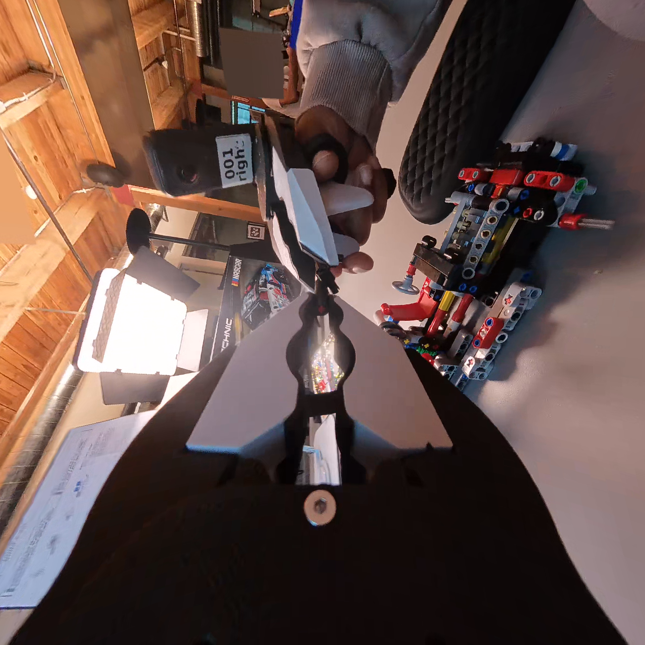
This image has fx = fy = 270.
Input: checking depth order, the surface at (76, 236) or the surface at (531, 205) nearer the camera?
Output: surface at (531, 205)
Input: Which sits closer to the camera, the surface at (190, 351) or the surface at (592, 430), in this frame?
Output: surface at (592, 430)
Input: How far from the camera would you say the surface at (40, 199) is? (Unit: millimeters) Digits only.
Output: 2586
